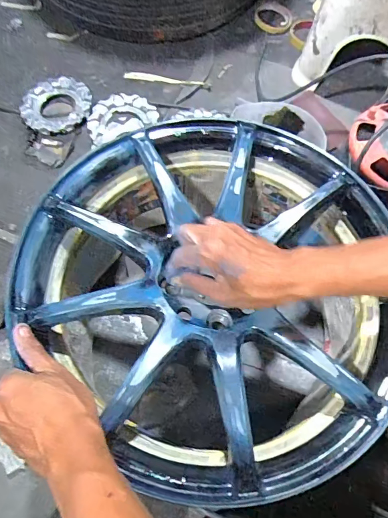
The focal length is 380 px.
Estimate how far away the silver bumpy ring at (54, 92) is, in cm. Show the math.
Edge pixels: (20, 105), (91, 105)
Physical size ≈ 14.1 cm
Size in the image = 91 - 20 = 71 px
Depth = focal length · physical size / size in the image = 380 · 14.1 / 71 = 75.5 cm
